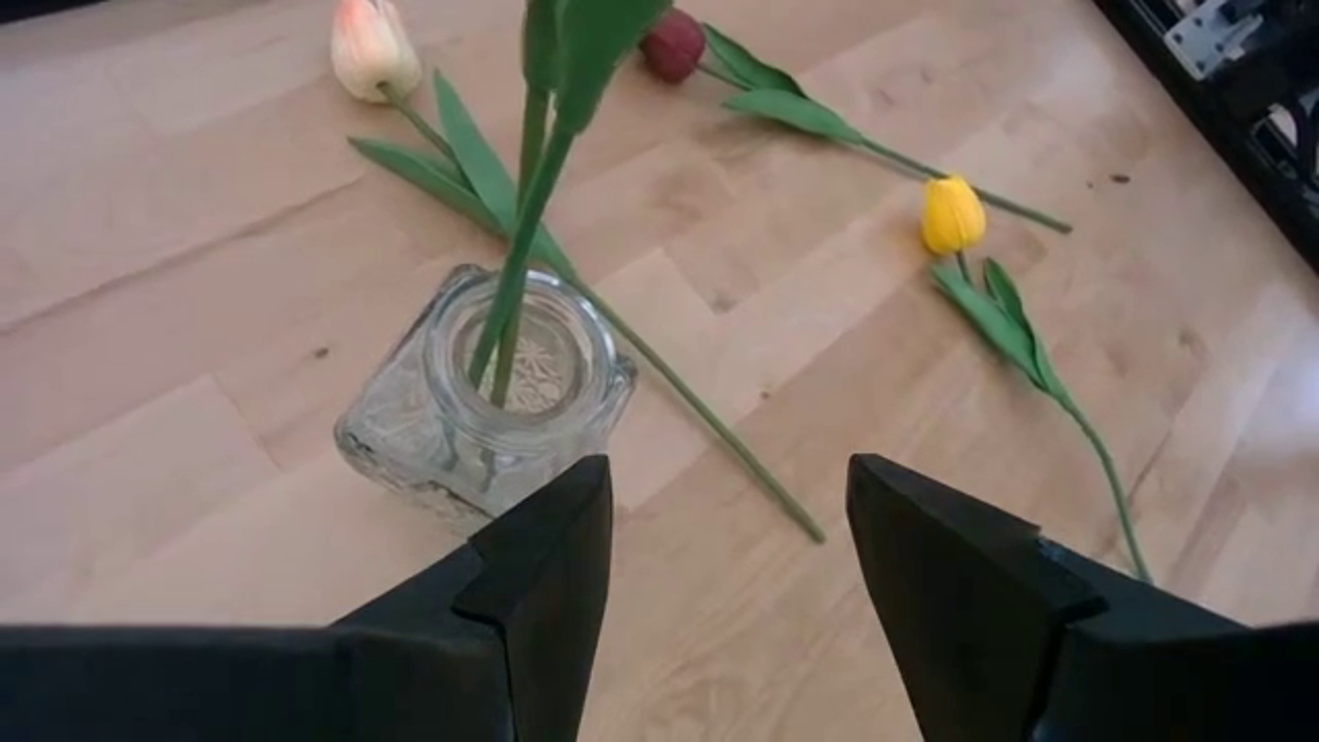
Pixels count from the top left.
Question: the yellow tulip how wide
a. 0.02 metres b. 0.07 metres c. 0.03 metres d. 0.13 metres
Answer: c

Question: Need depth of the yellow tulip from the camera.
a. 0.38 metres b. 0.86 metres c. 0.57 metres d. 0.26 metres
Answer: a

